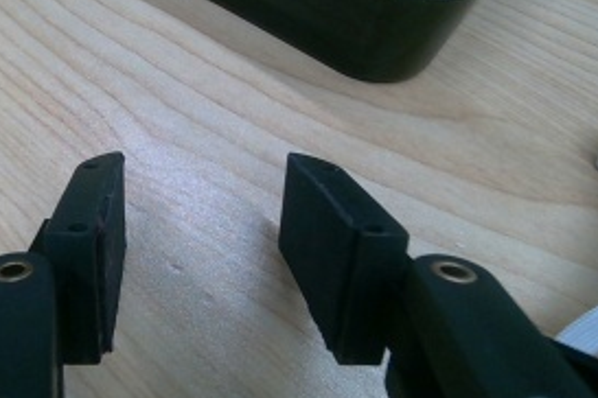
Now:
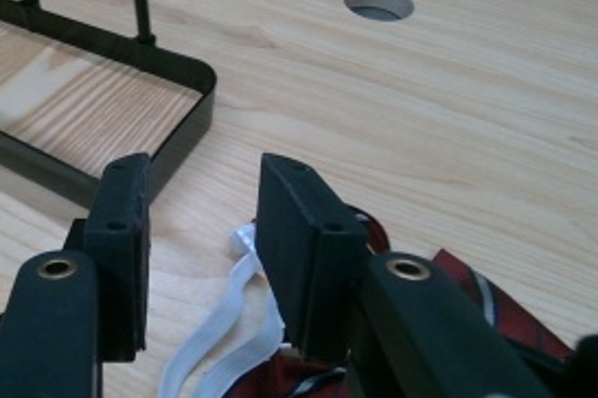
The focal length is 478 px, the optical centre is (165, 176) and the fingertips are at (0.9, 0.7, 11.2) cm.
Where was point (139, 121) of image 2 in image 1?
out of view
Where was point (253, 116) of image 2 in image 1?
out of view
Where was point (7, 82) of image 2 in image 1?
out of view
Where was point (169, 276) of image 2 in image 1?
[484, 191]
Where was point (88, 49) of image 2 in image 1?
out of view
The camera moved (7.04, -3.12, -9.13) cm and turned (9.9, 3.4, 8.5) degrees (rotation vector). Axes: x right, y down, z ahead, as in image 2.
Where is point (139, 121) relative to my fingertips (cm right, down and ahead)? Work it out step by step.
Same point in image 1: out of view, so can't triangulate
Estimated depth: about 26.2 cm
Right of the camera = (x - centre x) * depth / focal length = (139 - 165) * 26.2 / 478 = -1.4 cm
Down from the camera = (y - centre y) * depth / focal length = (121 - 176) * 26.2 / 478 = -3.0 cm
From the fingertips = (right, down, depth) - fingertips = (-1.4, -3.0, 26.2) - (0.9, 0.7, 11.2) = (-2.3, -3.7, 15.0) cm
Would the fingertips close on that exact spot? no
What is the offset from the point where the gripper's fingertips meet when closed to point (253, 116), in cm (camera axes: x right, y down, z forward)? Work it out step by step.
Same point in image 1: out of view, so can't triangulate
Estimated depth: about 27.4 cm
Right of the camera = (x - centre x) * depth / focal length = (253 - 165) * 27.4 / 478 = 5.0 cm
Down from the camera = (y - centre y) * depth / focal length = (116 - 176) * 27.4 / 478 = -3.4 cm
From the fingertips = (right, down, depth) - fingertips = (5.0, -3.4, 27.4) - (0.9, 0.7, 11.2) = (4.1, -4.1, 16.2) cm
Would the fingertips close on that exact spot? no
